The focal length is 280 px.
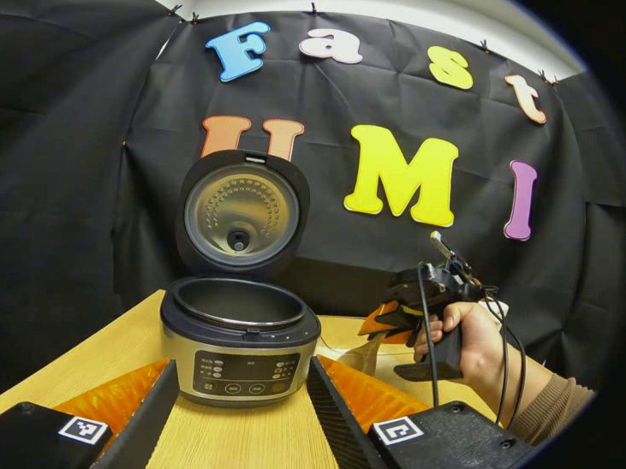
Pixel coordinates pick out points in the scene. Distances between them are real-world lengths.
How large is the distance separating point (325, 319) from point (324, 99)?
2.352 feet

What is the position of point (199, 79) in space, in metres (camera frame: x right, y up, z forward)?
(-0.350, 0.627, 0.741)

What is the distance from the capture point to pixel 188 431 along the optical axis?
0.194m

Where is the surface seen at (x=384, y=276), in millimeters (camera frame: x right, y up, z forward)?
(205, -127, 736)

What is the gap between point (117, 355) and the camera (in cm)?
29.5

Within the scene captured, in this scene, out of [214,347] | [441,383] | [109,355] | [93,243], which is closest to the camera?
[214,347]

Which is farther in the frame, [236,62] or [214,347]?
[236,62]

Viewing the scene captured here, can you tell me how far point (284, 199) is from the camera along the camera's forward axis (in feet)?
1.347

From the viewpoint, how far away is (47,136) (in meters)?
0.427

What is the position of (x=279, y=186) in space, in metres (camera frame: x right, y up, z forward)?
(-0.048, 0.082, 0.398)

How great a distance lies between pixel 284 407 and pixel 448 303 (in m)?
0.252

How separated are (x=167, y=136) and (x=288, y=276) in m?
0.605

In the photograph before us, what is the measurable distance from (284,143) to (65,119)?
2.189 feet

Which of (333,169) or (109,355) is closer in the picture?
(109,355)

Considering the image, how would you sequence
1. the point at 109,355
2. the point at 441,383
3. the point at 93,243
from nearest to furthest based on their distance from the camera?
the point at 109,355 < the point at 441,383 < the point at 93,243

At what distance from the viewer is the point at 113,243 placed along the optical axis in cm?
68.5

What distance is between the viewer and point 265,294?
386 millimetres

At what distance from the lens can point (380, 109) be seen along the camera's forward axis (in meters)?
0.707

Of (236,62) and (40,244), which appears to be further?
(236,62)

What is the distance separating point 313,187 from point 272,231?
0.333 meters

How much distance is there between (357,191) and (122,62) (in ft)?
3.026

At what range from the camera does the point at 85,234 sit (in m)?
0.590

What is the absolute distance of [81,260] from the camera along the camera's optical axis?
584mm
